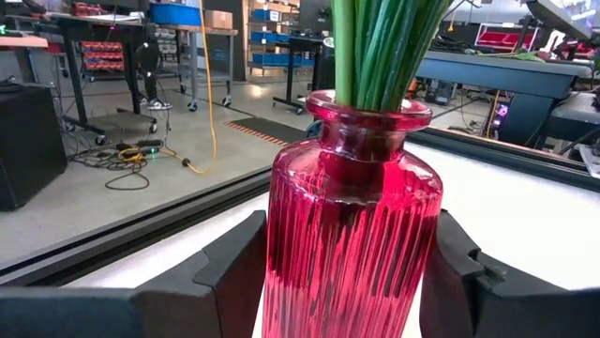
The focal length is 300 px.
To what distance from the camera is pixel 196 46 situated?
3586 mm

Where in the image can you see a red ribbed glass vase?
(352, 216)

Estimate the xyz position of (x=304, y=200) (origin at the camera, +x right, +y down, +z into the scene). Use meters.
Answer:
(0.000, 0.008, 0.086)

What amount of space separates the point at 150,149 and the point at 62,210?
92.0 centimetres

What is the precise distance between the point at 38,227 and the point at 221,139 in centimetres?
160.4

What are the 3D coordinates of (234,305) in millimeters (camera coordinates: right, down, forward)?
(-16, 31, 71)

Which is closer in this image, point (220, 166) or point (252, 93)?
point (220, 166)

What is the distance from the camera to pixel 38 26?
2240 millimetres

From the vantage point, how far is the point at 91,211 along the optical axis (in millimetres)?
1668

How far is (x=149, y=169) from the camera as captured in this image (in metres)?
2.202

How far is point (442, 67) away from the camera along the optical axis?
29.72 inches

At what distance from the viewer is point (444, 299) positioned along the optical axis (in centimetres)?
7.2

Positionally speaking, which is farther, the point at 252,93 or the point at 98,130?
the point at 252,93

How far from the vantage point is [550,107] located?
0.636m

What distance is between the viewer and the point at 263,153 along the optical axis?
2.668 m

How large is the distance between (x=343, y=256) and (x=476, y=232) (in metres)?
0.243

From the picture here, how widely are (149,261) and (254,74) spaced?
581.7 cm

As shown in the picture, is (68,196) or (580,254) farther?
(68,196)
